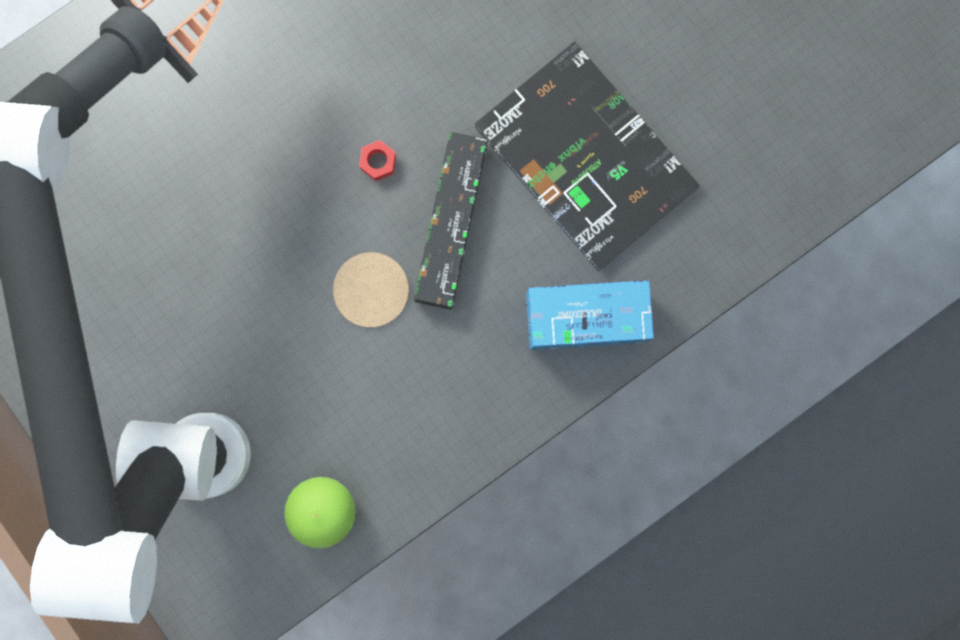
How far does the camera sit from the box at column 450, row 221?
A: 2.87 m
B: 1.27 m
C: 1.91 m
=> B: 1.27 m
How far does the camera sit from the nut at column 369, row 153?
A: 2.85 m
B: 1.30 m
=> B: 1.30 m
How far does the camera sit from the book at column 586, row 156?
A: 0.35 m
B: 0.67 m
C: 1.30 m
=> C: 1.30 m
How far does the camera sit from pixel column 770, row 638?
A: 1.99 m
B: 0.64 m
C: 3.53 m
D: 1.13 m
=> D: 1.13 m
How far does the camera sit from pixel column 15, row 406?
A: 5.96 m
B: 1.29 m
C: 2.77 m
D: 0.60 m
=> B: 1.29 m
